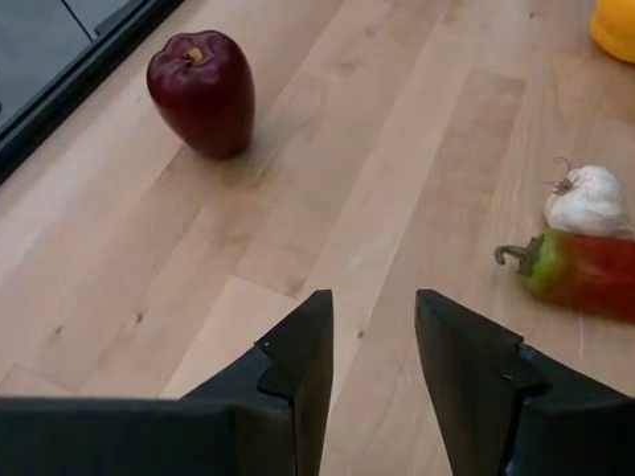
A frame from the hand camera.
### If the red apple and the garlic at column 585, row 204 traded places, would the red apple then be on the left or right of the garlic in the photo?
Right.

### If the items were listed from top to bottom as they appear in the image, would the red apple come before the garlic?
Yes.

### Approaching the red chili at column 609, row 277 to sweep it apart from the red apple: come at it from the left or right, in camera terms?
Left.

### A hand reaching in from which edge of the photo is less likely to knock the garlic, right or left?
Left.

